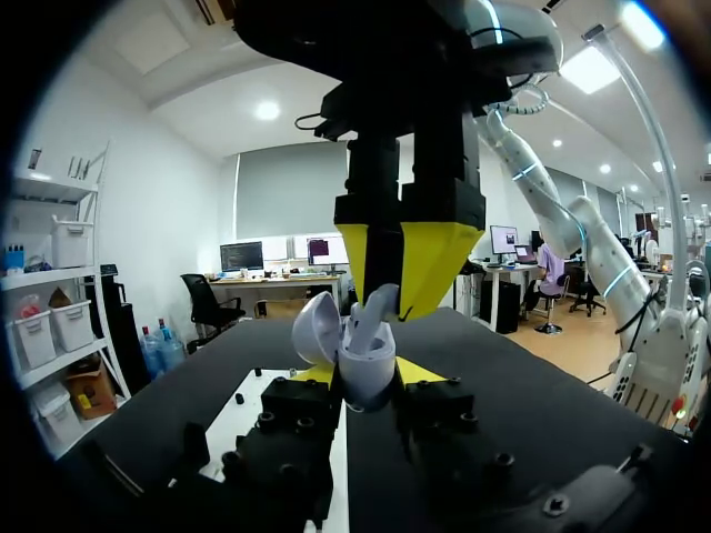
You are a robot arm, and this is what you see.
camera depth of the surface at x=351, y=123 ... 0.3 feet
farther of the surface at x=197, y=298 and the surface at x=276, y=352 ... the surface at x=197, y=298
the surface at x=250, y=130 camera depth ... 7.0 feet
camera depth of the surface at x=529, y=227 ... 8.9 feet
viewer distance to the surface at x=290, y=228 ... 9.0 feet
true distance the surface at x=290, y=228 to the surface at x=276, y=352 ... 8.3 feet
